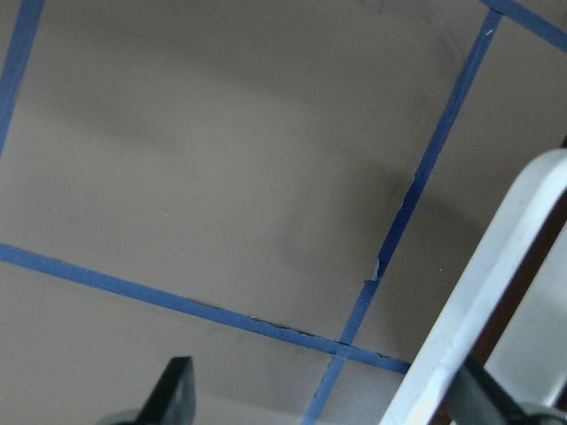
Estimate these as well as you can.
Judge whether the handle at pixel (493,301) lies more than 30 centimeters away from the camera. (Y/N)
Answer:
N
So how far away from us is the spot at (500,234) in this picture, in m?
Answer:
about 0.142 meters
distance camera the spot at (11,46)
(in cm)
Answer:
about 20.8 centimeters
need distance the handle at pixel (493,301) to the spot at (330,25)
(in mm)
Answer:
about 172 millimeters
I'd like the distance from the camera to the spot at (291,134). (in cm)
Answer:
about 24.5 centimeters
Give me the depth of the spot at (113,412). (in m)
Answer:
about 0.267 meters
